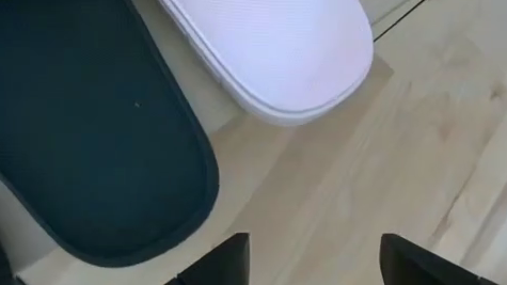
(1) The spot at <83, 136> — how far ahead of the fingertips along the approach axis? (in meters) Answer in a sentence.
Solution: It's 0.034 metres.
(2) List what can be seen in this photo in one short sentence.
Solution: A dark flat object with rounded corners, a white object with a rounded end, and two black gripper fingers are seen over a light wood-grain surface.
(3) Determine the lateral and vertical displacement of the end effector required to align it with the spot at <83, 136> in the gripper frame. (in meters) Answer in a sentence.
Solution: It needs 0.089 metres left and 0.031 metres up.
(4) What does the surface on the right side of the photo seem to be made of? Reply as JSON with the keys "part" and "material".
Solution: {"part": "surface", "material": "wood or a wood-look laminate"}
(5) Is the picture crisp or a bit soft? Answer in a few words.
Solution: A bit soft and blurry.
